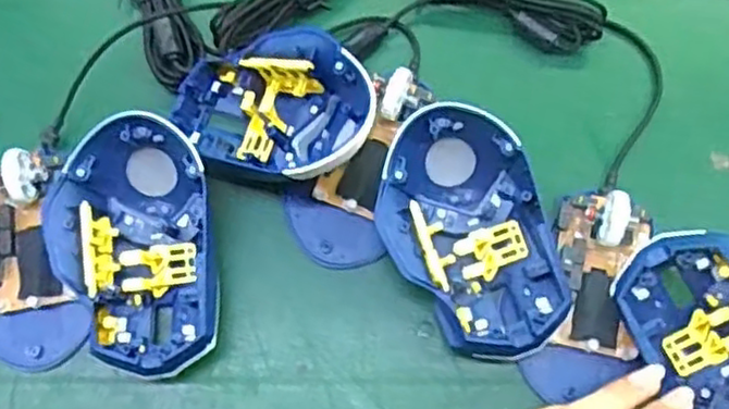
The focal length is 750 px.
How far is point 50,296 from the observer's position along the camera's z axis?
37.1 centimetres

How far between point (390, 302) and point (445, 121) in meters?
0.095

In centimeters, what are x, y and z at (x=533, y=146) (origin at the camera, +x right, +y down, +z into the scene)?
(9.0, -3.1, 39.9)

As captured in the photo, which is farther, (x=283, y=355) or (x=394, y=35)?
(x=394, y=35)

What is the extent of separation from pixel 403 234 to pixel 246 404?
0.111m

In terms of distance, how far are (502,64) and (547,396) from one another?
178mm

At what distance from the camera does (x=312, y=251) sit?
15.13 inches

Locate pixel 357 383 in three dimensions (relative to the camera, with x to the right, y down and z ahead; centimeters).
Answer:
(-0.3, 8.8, 36.8)

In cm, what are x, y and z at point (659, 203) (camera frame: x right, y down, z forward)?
(15.2, 0.0, 38.6)

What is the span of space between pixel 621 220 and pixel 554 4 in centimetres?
12.9

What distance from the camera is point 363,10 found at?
429 millimetres

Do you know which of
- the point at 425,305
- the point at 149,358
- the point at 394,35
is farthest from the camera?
the point at 394,35

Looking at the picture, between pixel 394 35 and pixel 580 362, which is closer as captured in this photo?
pixel 580 362

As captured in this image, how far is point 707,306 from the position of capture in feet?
1.160

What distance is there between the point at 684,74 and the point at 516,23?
95 mm

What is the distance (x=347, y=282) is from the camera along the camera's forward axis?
1.251ft

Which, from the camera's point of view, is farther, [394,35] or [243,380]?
[394,35]

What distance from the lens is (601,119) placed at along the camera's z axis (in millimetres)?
402

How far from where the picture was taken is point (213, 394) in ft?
1.193

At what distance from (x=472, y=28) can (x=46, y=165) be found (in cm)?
24.0

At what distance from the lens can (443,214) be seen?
1.238ft

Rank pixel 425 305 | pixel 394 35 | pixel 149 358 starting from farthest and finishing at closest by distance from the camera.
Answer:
pixel 394 35, pixel 425 305, pixel 149 358

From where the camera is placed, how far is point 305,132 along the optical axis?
38.4cm
